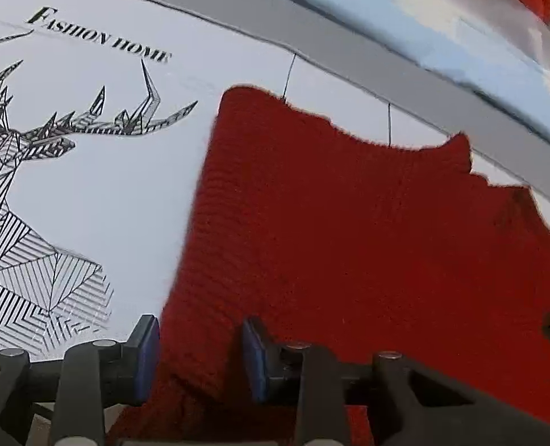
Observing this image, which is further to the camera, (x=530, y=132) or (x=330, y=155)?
(x=530, y=132)

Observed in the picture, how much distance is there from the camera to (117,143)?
0.817 feet

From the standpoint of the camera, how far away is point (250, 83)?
317 mm

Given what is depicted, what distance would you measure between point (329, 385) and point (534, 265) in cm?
30.9

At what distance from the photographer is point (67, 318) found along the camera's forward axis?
0.19m

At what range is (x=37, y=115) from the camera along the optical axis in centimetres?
23.7

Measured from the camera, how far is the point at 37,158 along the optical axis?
22.3 cm

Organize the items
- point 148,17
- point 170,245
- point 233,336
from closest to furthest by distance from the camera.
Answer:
point 233,336 < point 170,245 < point 148,17

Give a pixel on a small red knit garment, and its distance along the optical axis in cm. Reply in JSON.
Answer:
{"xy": [357, 235], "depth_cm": 23.5}

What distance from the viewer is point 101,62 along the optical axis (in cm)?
27.6

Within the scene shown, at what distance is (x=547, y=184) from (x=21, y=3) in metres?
0.58

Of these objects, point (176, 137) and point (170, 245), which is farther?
point (176, 137)

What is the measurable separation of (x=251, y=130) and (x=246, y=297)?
99 mm

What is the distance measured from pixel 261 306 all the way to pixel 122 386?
9.8 cm

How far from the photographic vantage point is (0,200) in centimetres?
20.2

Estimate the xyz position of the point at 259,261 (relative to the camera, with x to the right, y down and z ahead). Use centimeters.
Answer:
(-0.7, 1.8, 19.8)

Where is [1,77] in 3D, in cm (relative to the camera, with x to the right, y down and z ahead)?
(-18.8, -10.5, 24.0)

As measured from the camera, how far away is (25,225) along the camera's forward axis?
20.2cm
